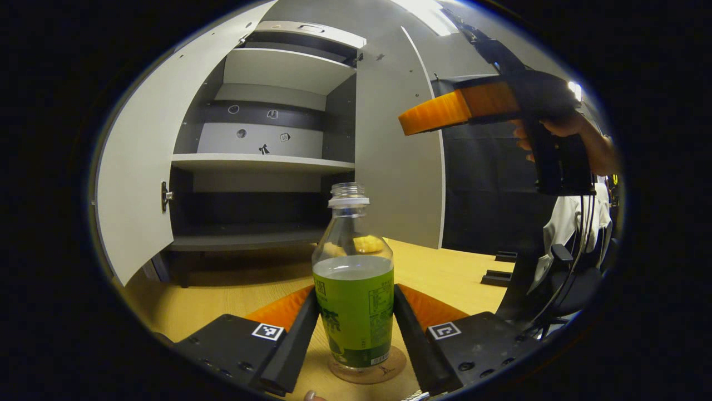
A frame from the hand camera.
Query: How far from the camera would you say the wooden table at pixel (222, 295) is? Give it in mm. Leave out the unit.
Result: 278
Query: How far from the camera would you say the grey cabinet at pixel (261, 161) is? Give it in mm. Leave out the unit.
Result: 350
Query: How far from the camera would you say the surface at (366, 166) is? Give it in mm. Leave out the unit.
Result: 458
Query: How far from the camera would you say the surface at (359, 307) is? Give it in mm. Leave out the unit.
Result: 100
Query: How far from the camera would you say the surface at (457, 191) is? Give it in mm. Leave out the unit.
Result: 1012
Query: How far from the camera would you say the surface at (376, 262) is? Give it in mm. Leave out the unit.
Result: 110
